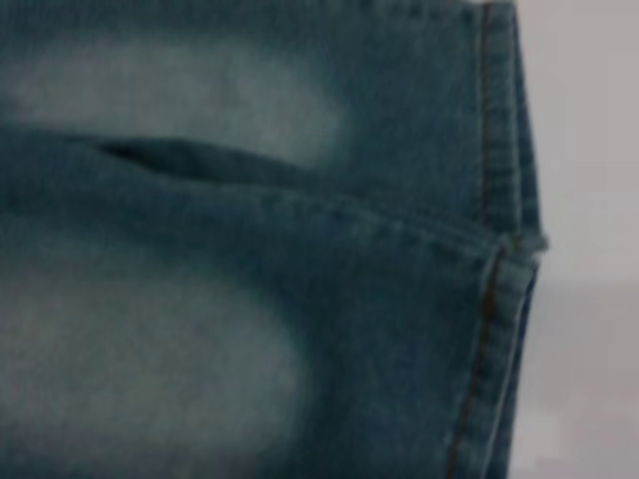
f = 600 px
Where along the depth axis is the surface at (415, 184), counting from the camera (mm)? 290 millimeters, roughly.
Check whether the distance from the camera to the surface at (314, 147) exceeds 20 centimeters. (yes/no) Yes.
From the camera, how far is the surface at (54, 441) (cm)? 23.1 centimeters, roughly.
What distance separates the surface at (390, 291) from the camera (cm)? Roughly 25.7 centimeters.
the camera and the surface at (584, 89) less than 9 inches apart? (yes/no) No.
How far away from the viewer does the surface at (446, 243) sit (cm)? I'd estimate 25.4 centimeters.
